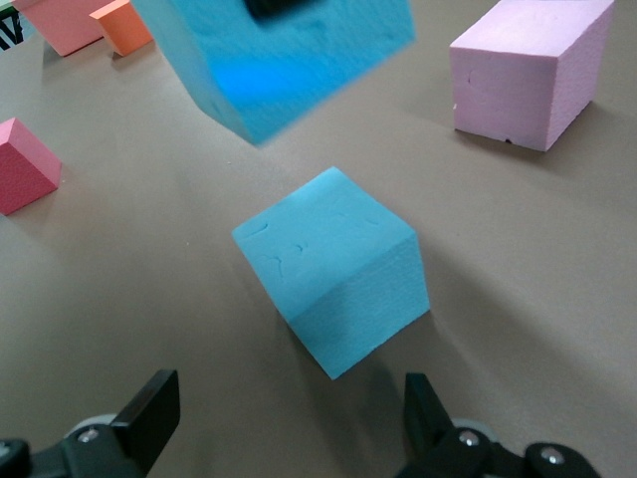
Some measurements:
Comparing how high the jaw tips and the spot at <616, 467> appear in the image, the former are higher.
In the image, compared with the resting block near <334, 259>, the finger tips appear lower.
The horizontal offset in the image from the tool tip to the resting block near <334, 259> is 0.016 metres right.
